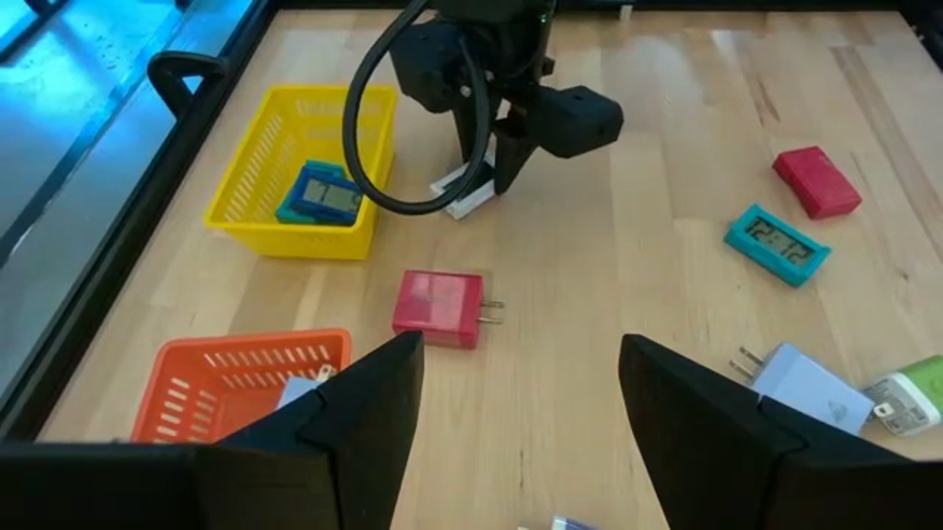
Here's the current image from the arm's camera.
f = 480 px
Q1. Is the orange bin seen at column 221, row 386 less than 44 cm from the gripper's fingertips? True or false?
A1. true

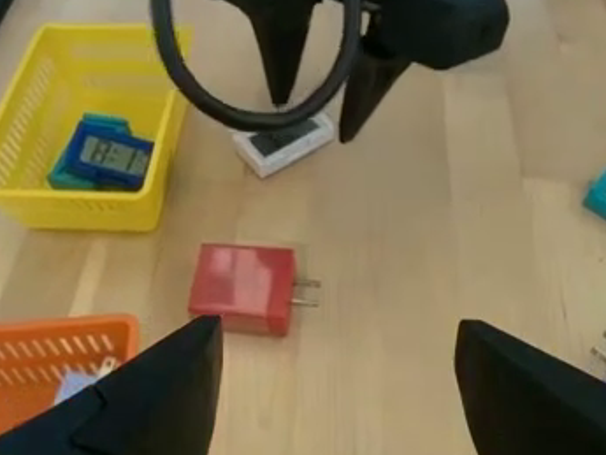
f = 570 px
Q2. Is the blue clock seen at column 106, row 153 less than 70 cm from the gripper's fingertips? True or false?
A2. true

